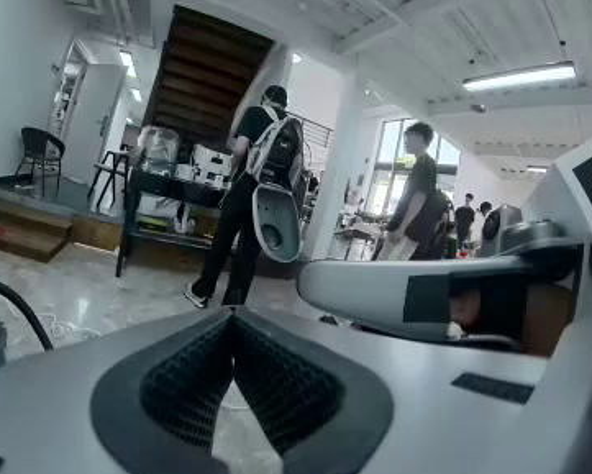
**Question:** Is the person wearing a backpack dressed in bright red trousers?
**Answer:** No, the trousers worn by the person with the backpack are black.

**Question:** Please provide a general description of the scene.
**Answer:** The photo shows a bright indoor space with white walls, ceiling lights and a shiny floor, where several people are standing. A dark staircase rises behind a table holding various pieces of equipment, and dark chairs stand to the left. Grey and black parts of a robot or gripper fill the foreground.

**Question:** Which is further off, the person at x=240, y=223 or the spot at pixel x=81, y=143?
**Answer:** spot at pixel x=81, y=143

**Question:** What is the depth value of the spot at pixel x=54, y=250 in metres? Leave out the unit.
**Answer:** 1.38

